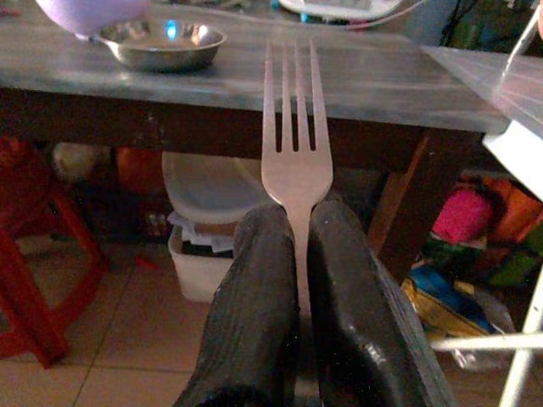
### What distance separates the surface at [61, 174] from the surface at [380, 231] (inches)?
30.6

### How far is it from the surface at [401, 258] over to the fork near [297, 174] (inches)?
16.9

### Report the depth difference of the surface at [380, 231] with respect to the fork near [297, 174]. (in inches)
14.7

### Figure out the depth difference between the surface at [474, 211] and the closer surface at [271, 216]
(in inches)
33.0

